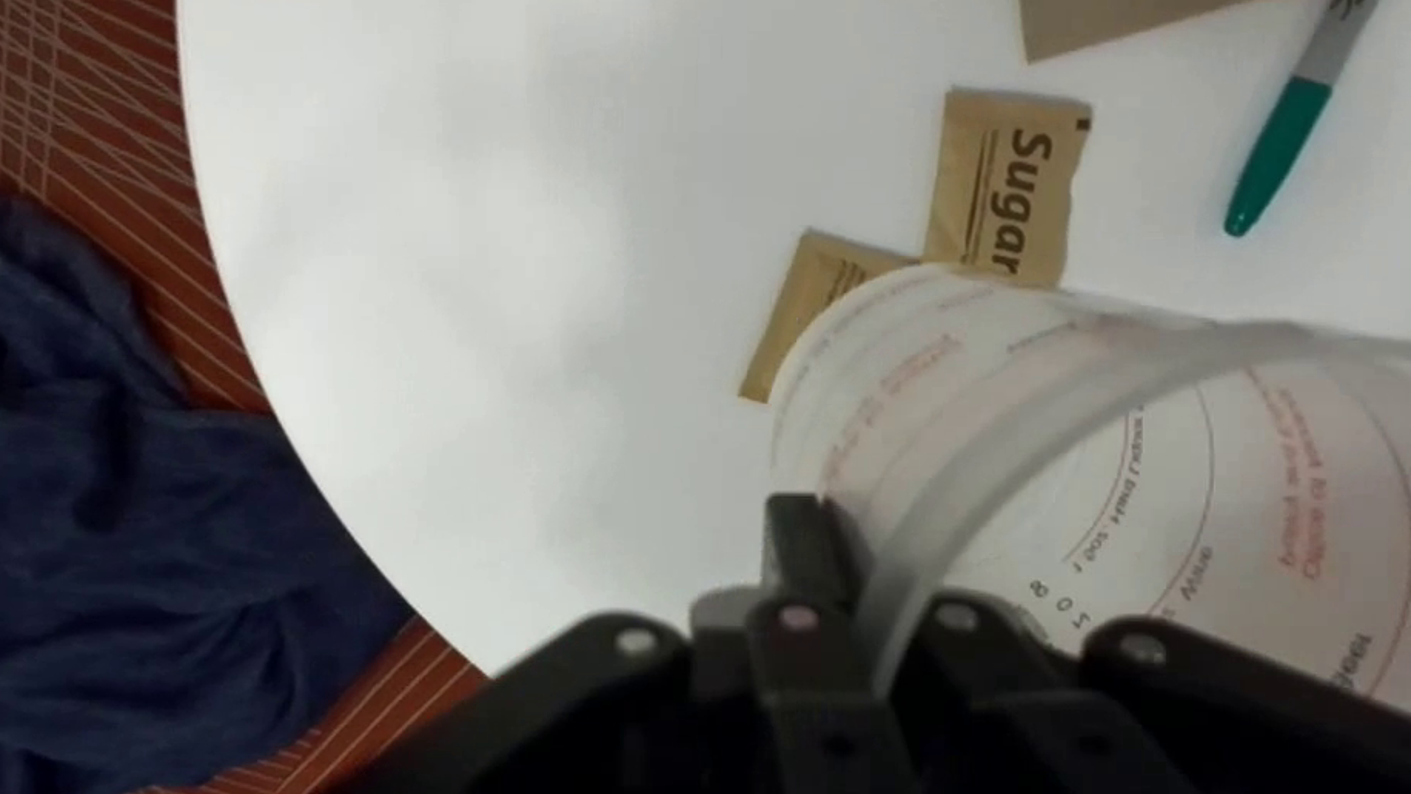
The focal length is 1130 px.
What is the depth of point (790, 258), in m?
0.39
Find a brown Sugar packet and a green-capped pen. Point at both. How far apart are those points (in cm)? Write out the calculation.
Brown Sugar packet: pixel (1012, 134), depth ≈ 36.4 cm
Green-capped pen: pixel (1294, 119), depth ≈ 35.3 cm
Difference in the image plane ≈ 8.4 cm
Depth difference = 36.4 - 35.3 = 1.1 cm
Straight-line distance = √(difference in the image plane² + depth difference²) = √(8.4² + 1.1²) = 8.5 cm
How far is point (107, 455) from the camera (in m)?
0.69
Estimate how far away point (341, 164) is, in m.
0.39
